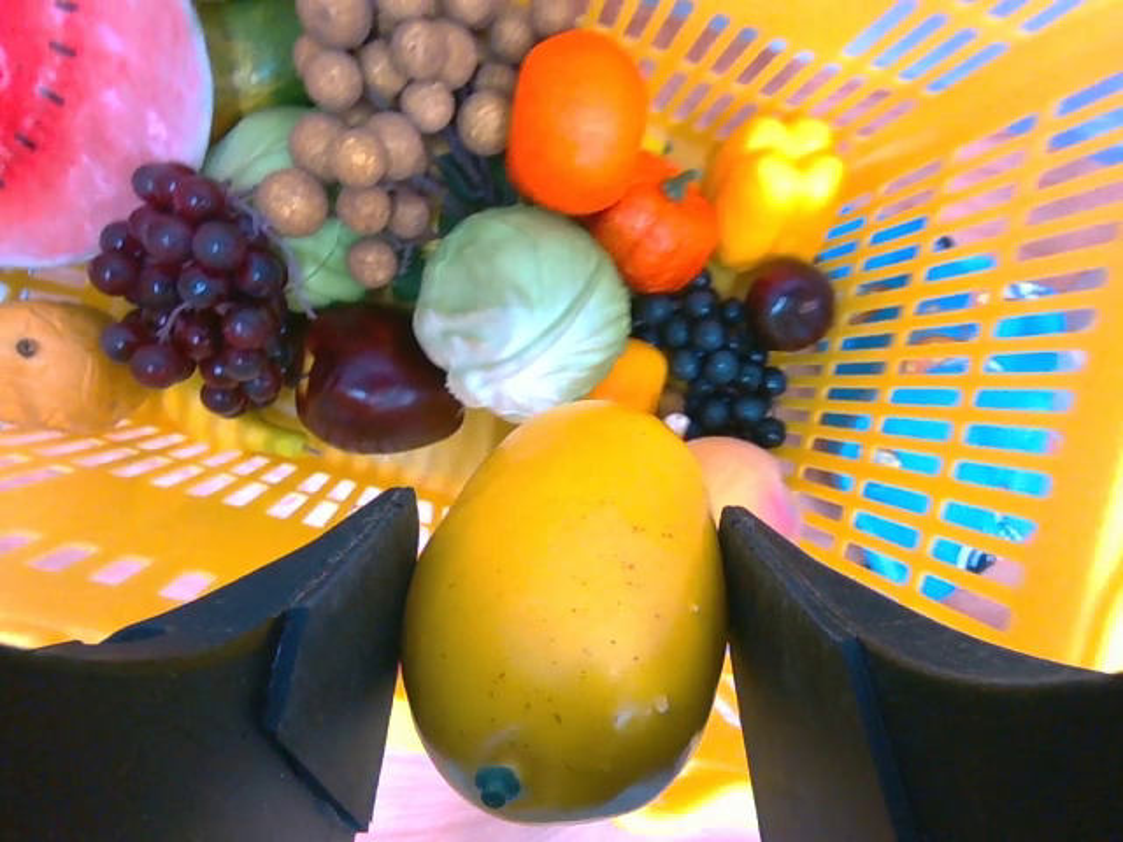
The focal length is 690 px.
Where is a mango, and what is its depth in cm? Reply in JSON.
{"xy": [564, 635], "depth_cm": 10.2}
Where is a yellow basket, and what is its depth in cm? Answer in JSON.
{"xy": [953, 416], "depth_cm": 28.7}
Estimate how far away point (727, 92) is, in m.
0.363
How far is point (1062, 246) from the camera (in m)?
0.259
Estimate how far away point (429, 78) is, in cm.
28.1
